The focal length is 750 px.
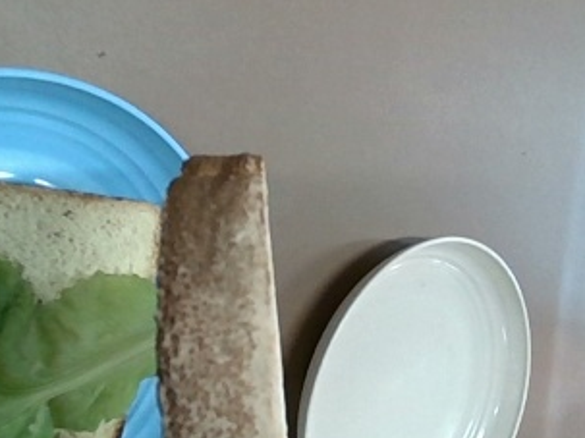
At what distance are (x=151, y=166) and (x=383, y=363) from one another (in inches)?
8.10

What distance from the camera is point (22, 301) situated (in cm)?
29.0

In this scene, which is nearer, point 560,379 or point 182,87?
point 182,87

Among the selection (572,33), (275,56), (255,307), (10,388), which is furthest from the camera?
(572,33)

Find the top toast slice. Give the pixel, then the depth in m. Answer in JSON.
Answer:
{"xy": [222, 350], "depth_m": 0.130}

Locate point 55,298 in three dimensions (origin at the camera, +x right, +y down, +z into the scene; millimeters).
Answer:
(-97, 32, 305)

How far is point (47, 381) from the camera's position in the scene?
0.971 feet

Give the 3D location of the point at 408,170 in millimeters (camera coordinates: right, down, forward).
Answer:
(69, -29, 451)

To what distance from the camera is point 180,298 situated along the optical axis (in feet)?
0.437

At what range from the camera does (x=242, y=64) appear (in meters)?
0.363

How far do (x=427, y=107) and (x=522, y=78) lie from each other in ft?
0.327

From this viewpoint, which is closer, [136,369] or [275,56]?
[136,369]

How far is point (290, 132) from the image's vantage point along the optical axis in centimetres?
38.9

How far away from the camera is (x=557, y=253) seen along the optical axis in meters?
0.571

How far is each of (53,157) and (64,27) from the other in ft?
0.177

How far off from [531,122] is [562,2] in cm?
9.1

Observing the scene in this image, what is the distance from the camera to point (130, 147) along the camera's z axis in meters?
0.314

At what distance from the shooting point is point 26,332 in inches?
11.45
